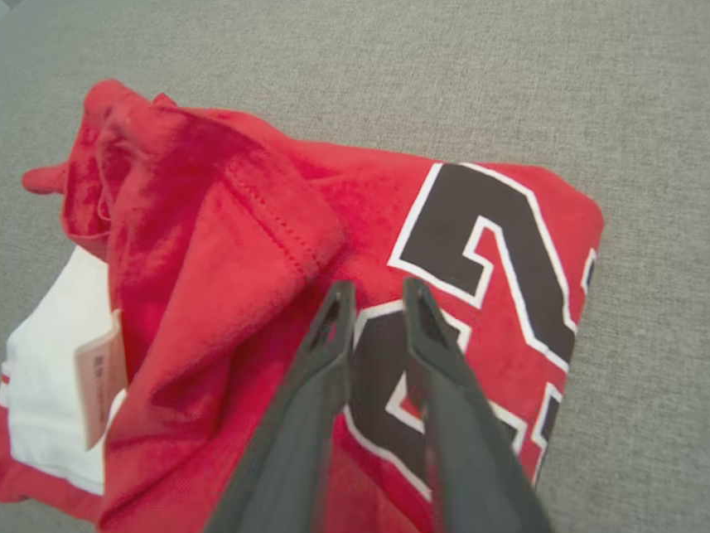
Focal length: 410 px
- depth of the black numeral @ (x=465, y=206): 0.118 m.
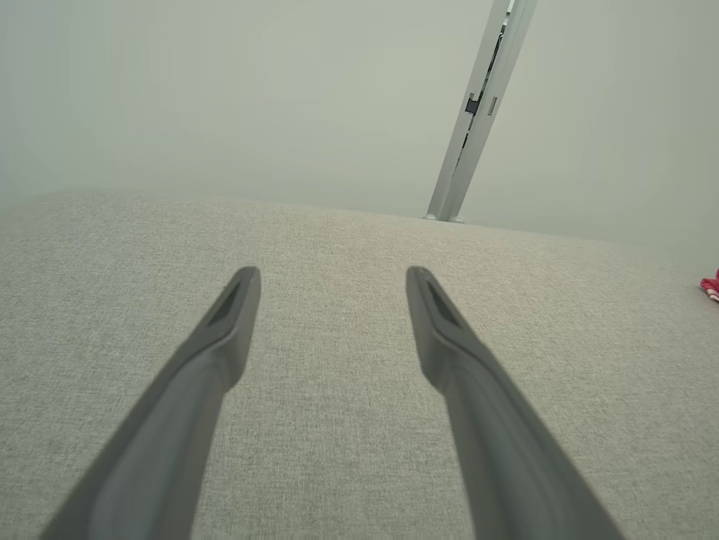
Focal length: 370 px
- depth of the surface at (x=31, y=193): 0.666 m.
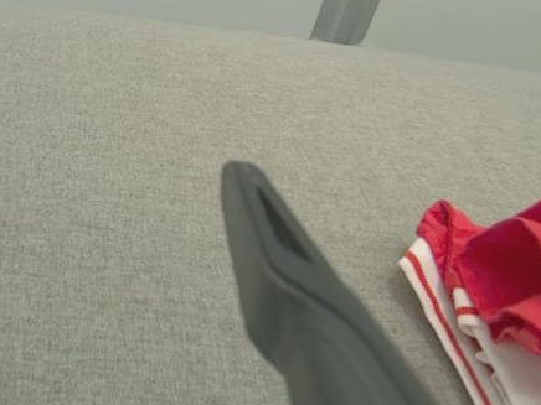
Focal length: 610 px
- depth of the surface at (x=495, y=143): 0.414 m.
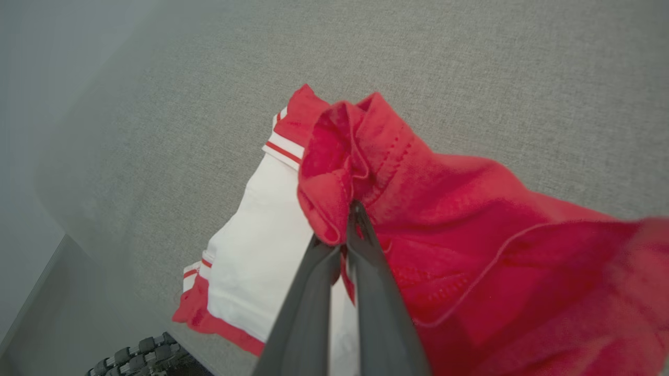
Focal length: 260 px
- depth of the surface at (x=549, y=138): 0.162 m.
